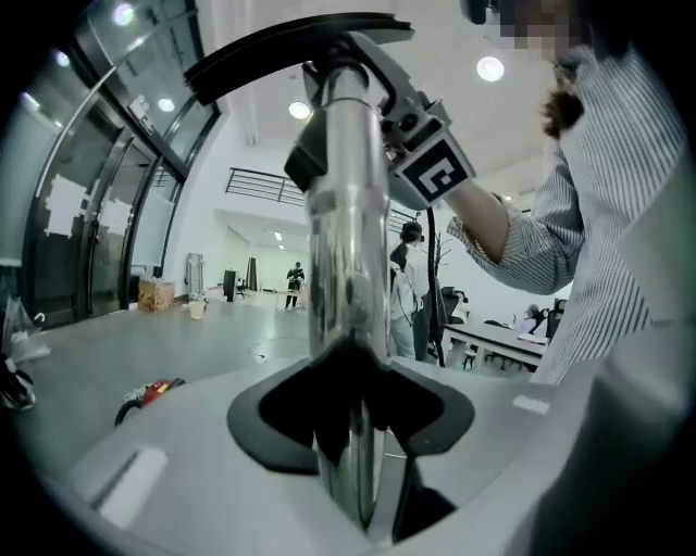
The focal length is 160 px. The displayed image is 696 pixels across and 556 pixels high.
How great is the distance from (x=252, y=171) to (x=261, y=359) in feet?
16.583

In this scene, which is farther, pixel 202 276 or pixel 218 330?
pixel 202 276

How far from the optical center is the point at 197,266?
124.35 inches

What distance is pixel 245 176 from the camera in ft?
12.769

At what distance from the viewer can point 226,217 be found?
4263 mm

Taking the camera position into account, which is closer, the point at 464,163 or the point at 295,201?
the point at 464,163

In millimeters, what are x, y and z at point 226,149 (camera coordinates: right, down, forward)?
(-3268, -3409, 3143)

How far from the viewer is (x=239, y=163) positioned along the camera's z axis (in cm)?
387.6

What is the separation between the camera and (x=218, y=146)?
2.717 meters

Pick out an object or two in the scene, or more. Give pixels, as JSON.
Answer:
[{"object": "wand", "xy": [345, 270]}]

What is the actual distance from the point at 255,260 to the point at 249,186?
14.470 feet

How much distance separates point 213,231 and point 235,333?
137.90 inches

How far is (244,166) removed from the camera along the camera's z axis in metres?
3.928

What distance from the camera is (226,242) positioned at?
16.281 feet

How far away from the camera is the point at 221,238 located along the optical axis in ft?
14.578

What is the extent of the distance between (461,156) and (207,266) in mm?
5494

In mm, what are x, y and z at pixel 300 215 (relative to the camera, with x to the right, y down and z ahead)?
(-1391, -1761, 4549)

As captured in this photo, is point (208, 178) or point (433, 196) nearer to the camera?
point (433, 196)
